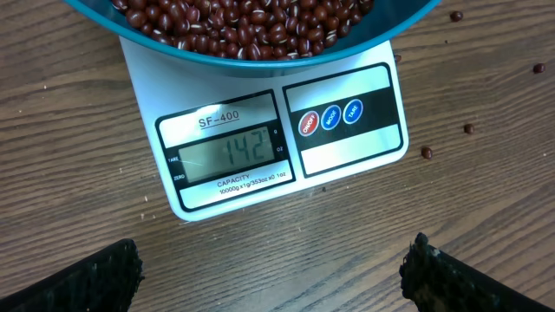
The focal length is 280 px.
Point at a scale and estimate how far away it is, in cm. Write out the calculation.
Location: (255, 138)
Edge pixels: (147, 133), (395, 63)
Size in pixels = √((395 - 147)² + (133 - 63)²) = 258 px
Real size ≈ 15.1 cm
Depth = focal length · real size / size in pixels = 280 · 15.1 / 258 = 16.4 cm
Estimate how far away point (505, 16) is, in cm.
20.7
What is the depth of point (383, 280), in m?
0.19
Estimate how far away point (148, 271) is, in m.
0.17
